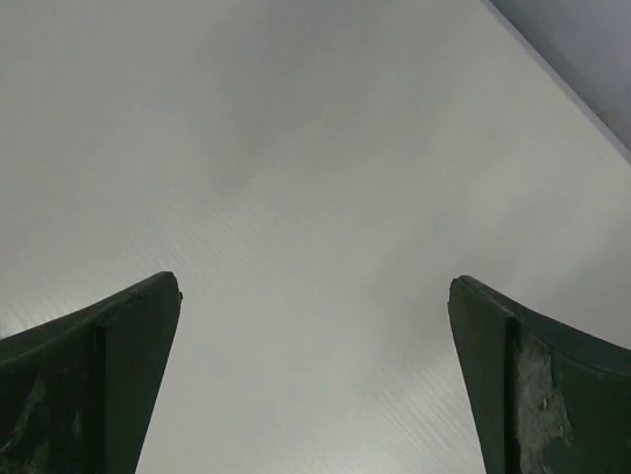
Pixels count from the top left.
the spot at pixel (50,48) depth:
297 mm
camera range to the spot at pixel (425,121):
285 mm
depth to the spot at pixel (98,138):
293 mm
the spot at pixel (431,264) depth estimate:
280 mm
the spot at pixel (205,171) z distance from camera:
289 mm
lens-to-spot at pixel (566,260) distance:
277 mm
